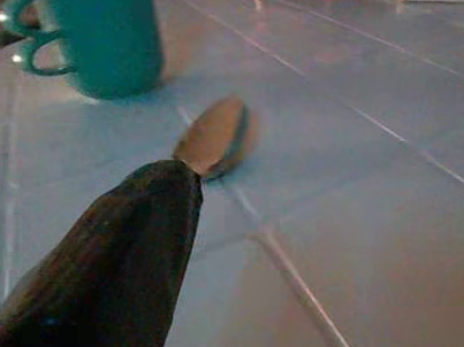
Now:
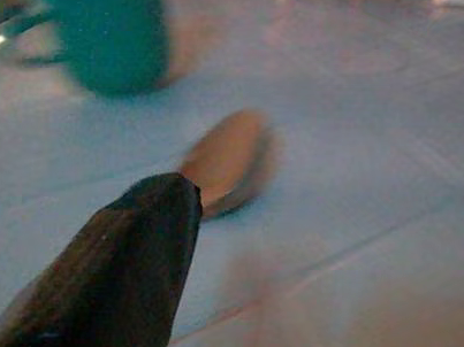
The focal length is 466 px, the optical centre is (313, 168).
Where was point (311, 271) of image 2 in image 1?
[286, 211]
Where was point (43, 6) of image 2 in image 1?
[54, 24]
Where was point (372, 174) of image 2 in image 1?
[335, 141]
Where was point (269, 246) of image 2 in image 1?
[254, 197]
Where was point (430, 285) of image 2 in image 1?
[377, 214]
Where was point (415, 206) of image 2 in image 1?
[369, 162]
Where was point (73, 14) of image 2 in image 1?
[79, 29]
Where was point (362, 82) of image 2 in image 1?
[329, 72]
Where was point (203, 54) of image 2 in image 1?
[190, 58]
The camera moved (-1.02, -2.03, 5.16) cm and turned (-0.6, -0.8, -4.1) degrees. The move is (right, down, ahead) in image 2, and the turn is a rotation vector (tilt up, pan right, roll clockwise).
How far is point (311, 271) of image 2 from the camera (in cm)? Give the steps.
Match in image 1: (286, 211)
Lens distortion: small
Corrected for the turn = (286, 211) rotated by (0.6, 0.8, 4.1) degrees = (290, 204)
Disparity in y = 204 − 271 = -67 px
Pixels from centre = 204 − 168 = 36 px
Depth = (focal length × move down − pixels from centre × move ahead) / disparity = (466 × (-2.03) − 36 × 5.16) / (-67) = (-945.98 − 185.76) / (-67) = -1131.74 / (-67) = 16.9 cm
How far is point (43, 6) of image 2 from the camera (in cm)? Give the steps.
Match in image 1: (54, 24)
Lens distortion: small
Corrected for the turn = (54, 24) rotated by (0.6, 0.8, 4.1) degrees = (73, 2)
Disparity in x = 73 − 43 = 30 px
Pixels from centre = 73 − 313 = -240 px
Depth = (focal length × move right − pixels from centre × move ahead) / disparity = (466 × (-1.02) − (-240) × 5.16) / 30 = (-475.32 − (-1238.4)) / 30 = 763.08 / 30 = 25.4 cm
